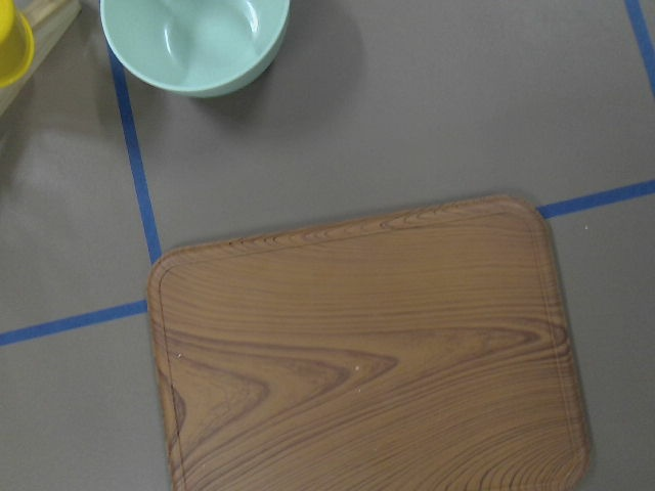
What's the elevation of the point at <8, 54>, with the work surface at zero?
74 millimetres

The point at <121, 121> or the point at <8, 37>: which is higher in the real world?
the point at <8, 37>

